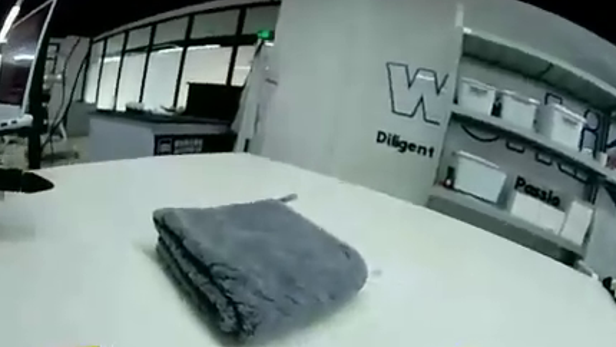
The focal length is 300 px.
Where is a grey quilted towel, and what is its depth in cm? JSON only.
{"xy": [254, 263], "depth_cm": 26.3}
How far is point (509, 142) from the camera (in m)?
1.81
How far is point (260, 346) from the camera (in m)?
0.23
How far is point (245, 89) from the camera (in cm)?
251.6
